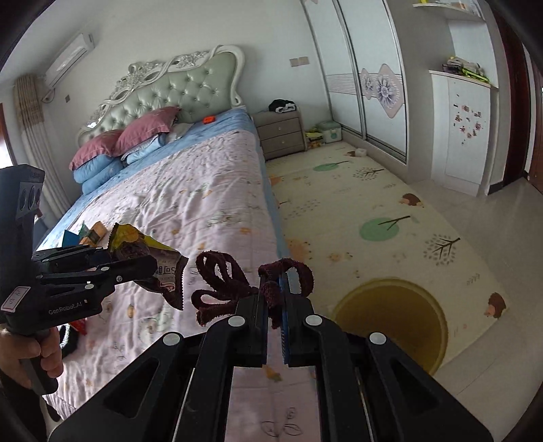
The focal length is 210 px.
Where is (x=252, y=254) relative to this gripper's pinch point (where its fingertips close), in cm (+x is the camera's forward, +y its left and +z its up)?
(12.6, 2.3, 0.4)

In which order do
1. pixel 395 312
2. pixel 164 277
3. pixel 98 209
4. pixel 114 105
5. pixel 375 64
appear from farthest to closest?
1. pixel 114 105
2. pixel 375 64
3. pixel 98 209
4. pixel 395 312
5. pixel 164 277

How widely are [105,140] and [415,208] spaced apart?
7.865 ft

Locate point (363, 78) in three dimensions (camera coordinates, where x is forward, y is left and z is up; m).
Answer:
(1.137, -0.695, 1.118)

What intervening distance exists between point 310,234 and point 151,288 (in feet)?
2.920

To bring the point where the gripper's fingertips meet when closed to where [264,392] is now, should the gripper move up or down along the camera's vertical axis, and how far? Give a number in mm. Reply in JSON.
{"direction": "down", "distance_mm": 91}

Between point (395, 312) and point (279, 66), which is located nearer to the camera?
point (395, 312)

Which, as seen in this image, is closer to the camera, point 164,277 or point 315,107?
point 164,277

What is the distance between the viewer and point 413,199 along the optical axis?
989mm

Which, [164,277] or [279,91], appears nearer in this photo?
[164,277]

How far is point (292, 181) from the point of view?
4.737 ft

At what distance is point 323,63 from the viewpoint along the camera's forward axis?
61.21 inches

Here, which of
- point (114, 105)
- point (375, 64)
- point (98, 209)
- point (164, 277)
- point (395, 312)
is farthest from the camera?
point (114, 105)

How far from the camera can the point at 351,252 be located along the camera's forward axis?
0.850 meters

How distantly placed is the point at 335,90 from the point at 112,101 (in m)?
2.326

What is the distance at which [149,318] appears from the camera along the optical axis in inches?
7.60

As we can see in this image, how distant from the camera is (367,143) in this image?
4.820 feet

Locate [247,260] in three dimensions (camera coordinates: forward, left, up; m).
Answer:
(0.245, 0.026, -0.037)

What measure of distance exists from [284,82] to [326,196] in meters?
1.390

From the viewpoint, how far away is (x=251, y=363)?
64 millimetres

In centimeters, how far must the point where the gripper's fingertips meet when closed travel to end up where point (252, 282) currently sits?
9.2

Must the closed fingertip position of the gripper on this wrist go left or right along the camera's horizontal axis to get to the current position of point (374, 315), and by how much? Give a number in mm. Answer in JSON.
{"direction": "right", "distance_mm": 284}

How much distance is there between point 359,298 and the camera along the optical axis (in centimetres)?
44.9

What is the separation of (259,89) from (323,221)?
1.561 metres

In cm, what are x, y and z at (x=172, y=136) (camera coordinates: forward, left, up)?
(143.4, 78.6, 73.8)

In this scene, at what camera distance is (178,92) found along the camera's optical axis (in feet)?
5.091

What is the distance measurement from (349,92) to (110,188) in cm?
187.8
